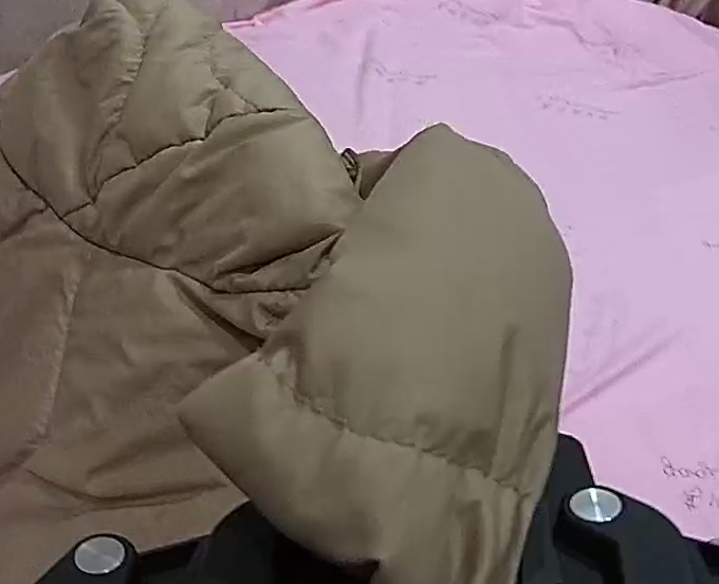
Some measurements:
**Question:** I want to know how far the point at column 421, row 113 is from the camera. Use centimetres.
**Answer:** 64.9

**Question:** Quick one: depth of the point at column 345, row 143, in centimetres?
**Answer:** 60.4

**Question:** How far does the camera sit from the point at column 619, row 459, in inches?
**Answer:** 13.4

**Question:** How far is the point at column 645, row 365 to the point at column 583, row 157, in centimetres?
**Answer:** 26.8

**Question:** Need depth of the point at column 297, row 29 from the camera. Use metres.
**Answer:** 0.791

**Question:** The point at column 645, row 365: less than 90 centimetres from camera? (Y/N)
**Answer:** Y.

